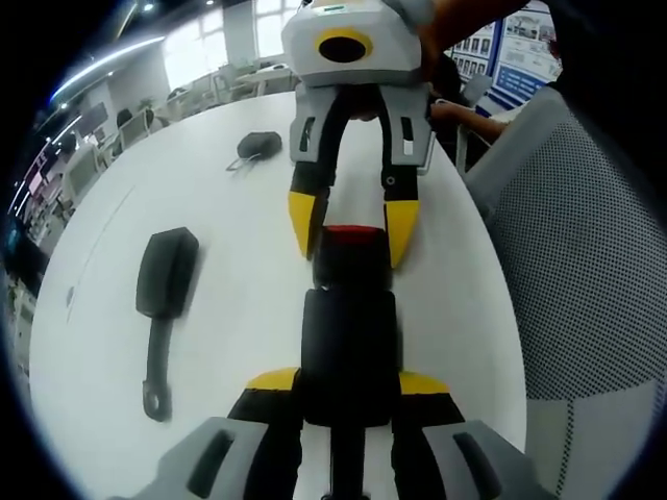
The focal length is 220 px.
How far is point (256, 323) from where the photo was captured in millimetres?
138

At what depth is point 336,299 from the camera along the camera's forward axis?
0.108m

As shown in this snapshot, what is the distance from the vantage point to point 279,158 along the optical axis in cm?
25.1

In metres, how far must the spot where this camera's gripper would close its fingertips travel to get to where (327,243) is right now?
0.081

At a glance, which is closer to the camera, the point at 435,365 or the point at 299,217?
the point at 435,365

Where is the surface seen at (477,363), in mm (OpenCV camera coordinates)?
(92, 65, 121)

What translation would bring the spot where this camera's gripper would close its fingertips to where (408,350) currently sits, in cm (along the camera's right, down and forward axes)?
(3.8, -0.6, 1.4)

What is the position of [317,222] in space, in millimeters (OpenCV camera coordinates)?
(-19, -34, 161)

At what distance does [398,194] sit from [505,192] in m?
0.168

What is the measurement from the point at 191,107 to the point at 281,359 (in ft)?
13.132

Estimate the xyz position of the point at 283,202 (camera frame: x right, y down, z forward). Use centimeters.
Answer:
(-5.7, -6.4, 20.2)

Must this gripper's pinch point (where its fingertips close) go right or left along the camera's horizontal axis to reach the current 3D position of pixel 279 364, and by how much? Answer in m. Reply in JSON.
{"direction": "left", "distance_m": 0.043}

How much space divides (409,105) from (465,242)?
4.92 inches

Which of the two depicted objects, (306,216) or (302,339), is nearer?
(302,339)

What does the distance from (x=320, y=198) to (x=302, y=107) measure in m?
0.072

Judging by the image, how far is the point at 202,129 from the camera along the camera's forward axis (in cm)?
37.2

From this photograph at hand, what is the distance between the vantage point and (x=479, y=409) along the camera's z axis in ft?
0.337

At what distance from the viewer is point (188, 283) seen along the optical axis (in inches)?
6.05

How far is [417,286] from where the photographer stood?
153mm

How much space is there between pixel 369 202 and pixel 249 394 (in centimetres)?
18.1

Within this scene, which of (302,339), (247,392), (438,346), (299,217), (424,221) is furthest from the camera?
(424,221)

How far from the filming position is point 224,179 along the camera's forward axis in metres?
0.232

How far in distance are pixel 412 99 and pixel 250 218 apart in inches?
6.65

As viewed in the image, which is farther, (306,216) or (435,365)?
(306,216)

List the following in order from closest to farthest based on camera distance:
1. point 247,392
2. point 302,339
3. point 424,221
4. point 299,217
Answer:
point 247,392, point 302,339, point 299,217, point 424,221

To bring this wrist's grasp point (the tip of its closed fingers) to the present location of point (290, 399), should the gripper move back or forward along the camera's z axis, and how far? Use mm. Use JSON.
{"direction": "back", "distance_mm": 38}

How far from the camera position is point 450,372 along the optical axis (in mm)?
119
